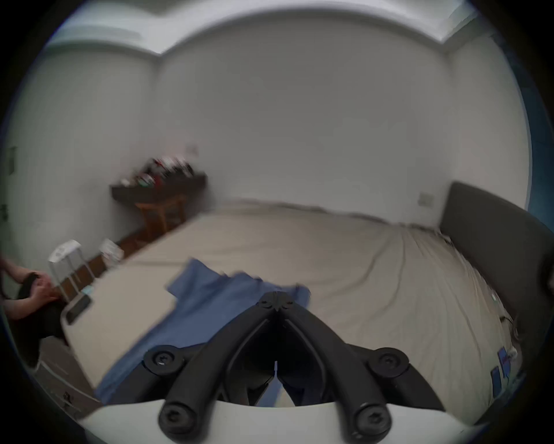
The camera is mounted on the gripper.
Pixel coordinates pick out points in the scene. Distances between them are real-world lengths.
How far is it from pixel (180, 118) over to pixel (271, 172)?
1.128 meters
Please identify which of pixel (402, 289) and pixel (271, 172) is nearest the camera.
Pixel (402, 289)
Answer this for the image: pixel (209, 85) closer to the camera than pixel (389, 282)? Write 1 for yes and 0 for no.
0
